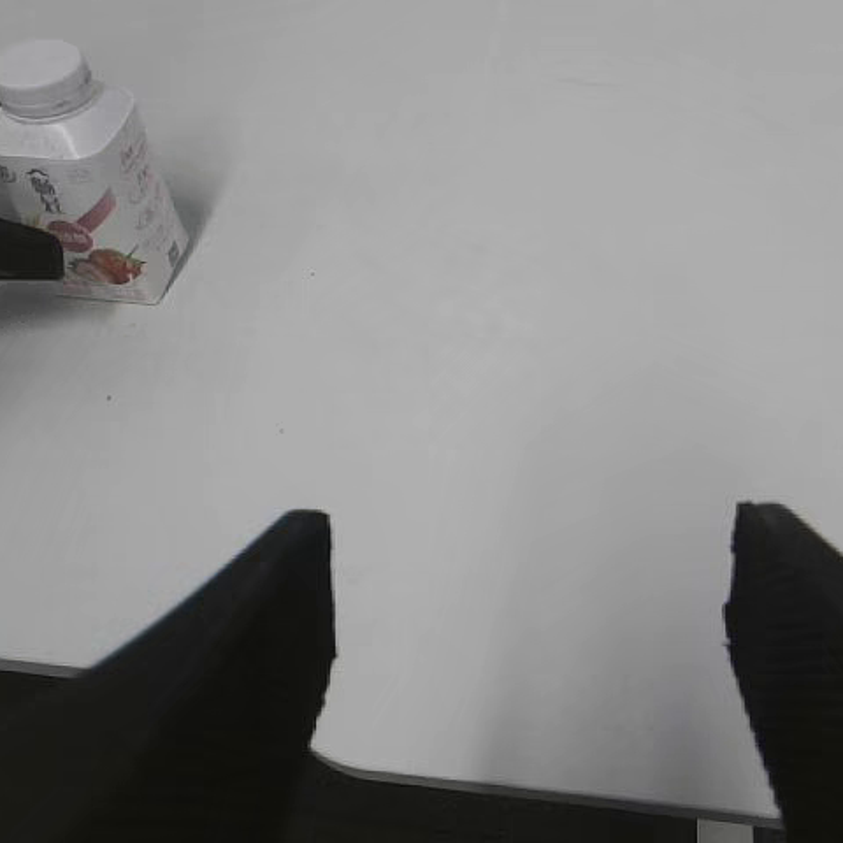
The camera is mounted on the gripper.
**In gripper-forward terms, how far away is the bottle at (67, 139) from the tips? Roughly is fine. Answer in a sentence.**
Looking down the gripper's axis, the fingertips are behind the bottle at (67, 139) by 295 millimetres.

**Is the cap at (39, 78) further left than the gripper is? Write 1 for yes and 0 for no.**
1

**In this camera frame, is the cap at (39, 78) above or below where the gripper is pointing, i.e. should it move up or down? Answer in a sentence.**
Per the wrist feed, pointing the jaws at the cap at (39, 78) needs a move up.

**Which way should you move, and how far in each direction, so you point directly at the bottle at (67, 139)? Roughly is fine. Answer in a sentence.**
The planar move that aligns the end effector with the bottle at (67, 139) is 198 millimetres left and 16 millimetres up.

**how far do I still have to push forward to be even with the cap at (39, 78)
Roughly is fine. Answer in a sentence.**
The approach-axis offset between the TCP and the cap at (39, 78) is 295 millimetres.

